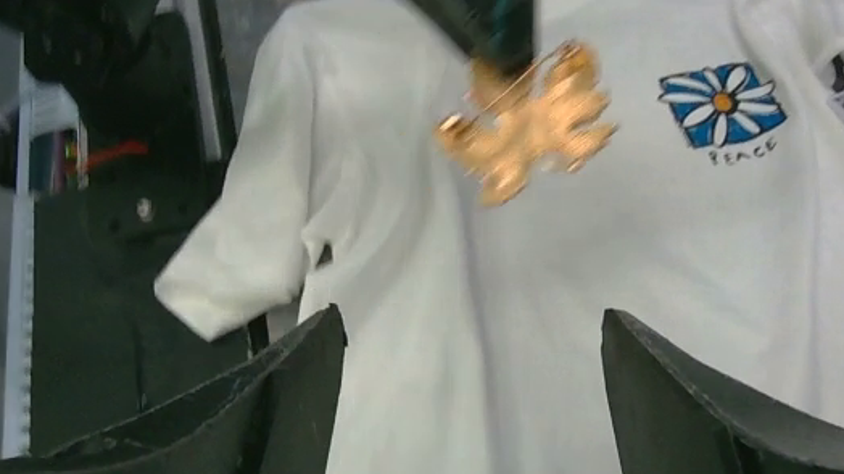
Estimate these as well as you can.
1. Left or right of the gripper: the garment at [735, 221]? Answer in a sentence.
With respect to the fingers, the garment is located on the right.
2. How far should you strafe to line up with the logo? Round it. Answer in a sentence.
Measured sideways from the fingers, the position of the logo is 17 cm to the right.
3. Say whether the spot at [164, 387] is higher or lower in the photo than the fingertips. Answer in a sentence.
The spot at [164, 387] is lower in the photo.
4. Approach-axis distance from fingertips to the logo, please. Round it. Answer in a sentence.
The fingertips would draw level with the logo after a forward move of 28 cm.
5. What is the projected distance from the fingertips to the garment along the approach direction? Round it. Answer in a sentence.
The axial distance from the jaws to the garment is 18 cm.
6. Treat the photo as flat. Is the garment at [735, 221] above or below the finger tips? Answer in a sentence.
In the photo, the garment at [735, 221] is above the finger tips.
